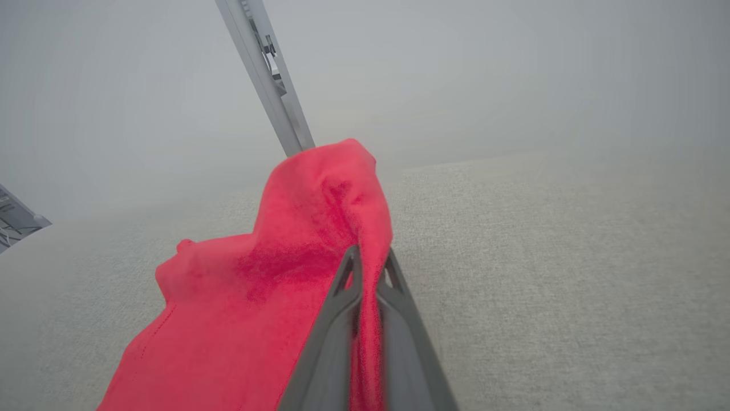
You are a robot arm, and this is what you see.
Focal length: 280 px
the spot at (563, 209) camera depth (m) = 0.222
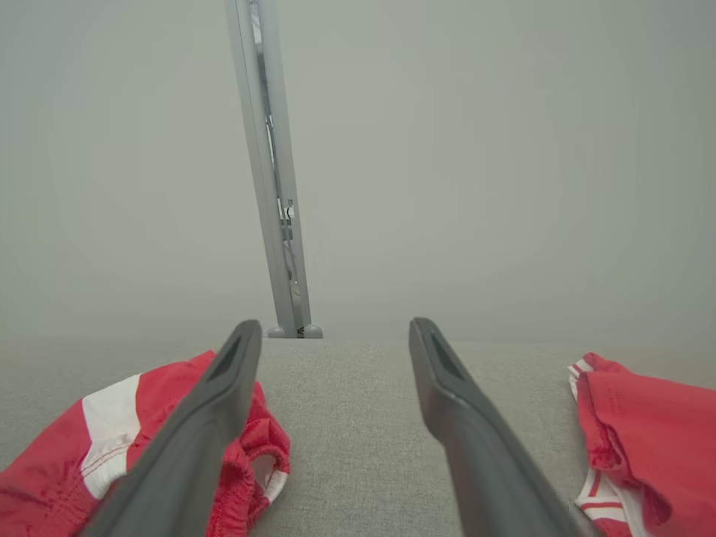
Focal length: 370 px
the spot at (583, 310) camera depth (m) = 0.678
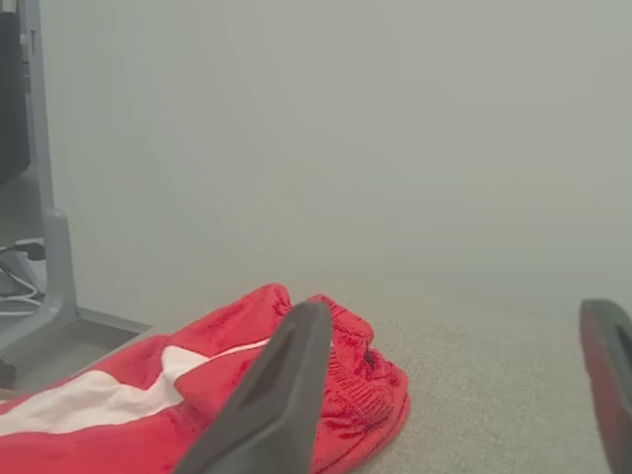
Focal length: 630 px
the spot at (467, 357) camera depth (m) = 0.435
